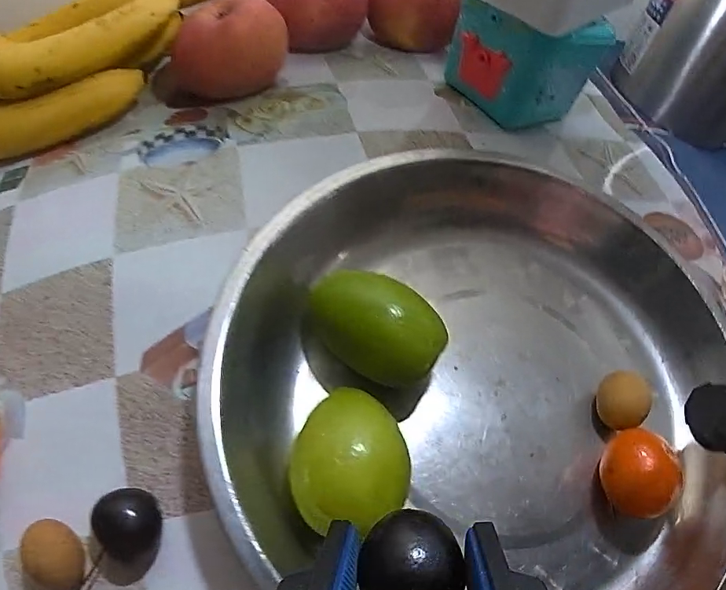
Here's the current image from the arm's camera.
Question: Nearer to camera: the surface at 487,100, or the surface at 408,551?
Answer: The surface at 408,551

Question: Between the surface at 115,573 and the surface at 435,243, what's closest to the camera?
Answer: The surface at 115,573

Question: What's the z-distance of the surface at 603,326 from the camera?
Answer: 216 mm

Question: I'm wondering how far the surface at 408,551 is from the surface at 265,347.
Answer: 97 mm

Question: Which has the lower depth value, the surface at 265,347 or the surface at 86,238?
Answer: The surface at 265,347

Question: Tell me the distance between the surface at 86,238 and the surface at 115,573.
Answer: 158 mm

